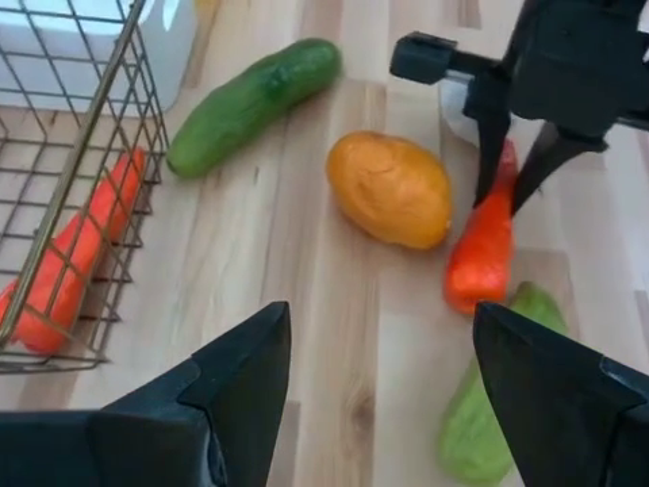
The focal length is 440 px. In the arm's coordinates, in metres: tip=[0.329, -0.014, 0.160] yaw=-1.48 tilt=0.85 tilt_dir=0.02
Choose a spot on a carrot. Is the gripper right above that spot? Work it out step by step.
Carrot: at (480, 259)
Where the gripper would land: (337, 416)
Error right in the image ≈ 0.083 m
Error up in the image ≈ 0.085 m
Image right, in the arm's axes = (cos(yaw), sin(yaw)) = (cos(-1.48), sin(-1.48)) = (0.091, -0.996)
Image up, in the arm's axes = (-sin(yaw), cos(yaw)) = (0.996, 0.091)
Move = error right * image right + error up * image up = 0.083 * (0.091, -0.996) + 0.085 * (0.996, 0.091) = (0.092, -0.075) m
New position = tip + move = (0.329, -0.014) + (0.092, -0.075) = (0.421, -0.089) m
Length of the move = sqrt(0.092^2 + (-0.075)^2) = 0.119 m
Lined up (within 0.02 m)? 0.119 >= 0.02, so no
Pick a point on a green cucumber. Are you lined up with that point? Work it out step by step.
Green cucumber: at (298, 72)
Where the gripper would land: (337, 416)
Error right in the image ≈ -0.034 m
Error up in the image ≈ 0.234 m
Image right, in the arm's axes = (cos(yaw), sin(yaw)) = (cos(-1.48), sin(-1.48)) = (0.091, -0.996)
Image up, in the arm's axes = (-sin(yaw), cos(yaw)) = (0.996, 0.091)
Move = error right * image right + error up * image up = -0.034 * (0.091, -0.996) + 0.234 * (0.996, 0.091) = (0.230, 0.055) m
New position = tip + move = (0.329, -0.014) + (0.230, 0.055) = (0.559, 0.041) m
Length of the move = sqrt(0.230^2 + 0.055^2) = 0.236 m
Lined up (within 0.02 m)? 0.236 >= 0.02, so no
